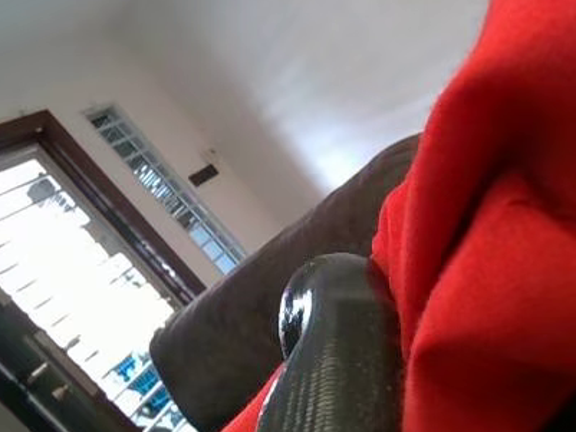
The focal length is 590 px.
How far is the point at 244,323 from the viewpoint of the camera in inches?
34.71

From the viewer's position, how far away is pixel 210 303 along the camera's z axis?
0.923m

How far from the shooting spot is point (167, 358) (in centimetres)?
98.3

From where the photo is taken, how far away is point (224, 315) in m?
0.900

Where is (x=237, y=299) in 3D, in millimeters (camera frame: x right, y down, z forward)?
(-76, 126, 887)

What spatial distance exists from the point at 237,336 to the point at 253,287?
8.3 centimetres

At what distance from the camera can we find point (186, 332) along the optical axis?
0.951 metres

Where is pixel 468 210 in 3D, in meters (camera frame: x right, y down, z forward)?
(0.018, -0.001, 0.057)

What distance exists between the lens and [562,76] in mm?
54

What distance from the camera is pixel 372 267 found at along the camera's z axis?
0.087m

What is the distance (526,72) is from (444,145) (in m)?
0.011

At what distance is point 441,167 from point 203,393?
958 mm

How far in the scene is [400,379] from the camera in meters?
0.062

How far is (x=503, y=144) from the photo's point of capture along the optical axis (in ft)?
0.181

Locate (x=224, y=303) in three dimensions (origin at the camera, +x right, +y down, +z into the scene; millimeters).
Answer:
(-96, 134, 902)
